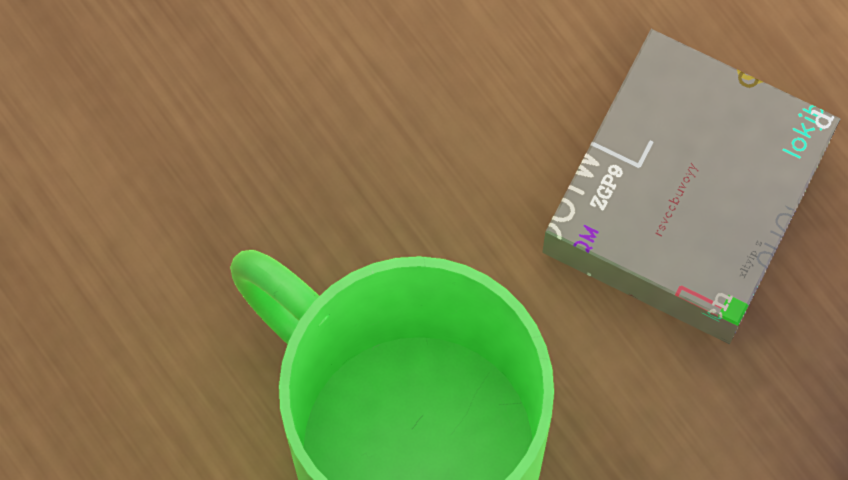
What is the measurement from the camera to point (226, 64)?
91.6cm

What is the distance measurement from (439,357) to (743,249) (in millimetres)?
108

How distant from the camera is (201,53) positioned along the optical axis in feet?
3.008

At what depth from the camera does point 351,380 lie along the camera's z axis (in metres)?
0.880

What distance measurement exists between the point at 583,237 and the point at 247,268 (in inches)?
4.74

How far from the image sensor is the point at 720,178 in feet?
2.871

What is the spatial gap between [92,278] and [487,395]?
141 mm

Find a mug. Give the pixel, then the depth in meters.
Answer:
[405, 371], 0.881 meters

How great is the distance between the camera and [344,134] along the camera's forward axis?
90.8 cm

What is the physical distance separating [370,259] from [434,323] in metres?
0.044

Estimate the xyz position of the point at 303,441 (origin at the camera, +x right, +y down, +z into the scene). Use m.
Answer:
(-0.040, 0.067, 0.872)

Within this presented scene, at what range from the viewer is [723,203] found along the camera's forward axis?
873 mm

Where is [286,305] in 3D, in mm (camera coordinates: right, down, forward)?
(-42, 20, 808)

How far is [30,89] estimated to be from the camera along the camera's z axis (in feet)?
2.996

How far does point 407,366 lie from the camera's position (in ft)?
2.892
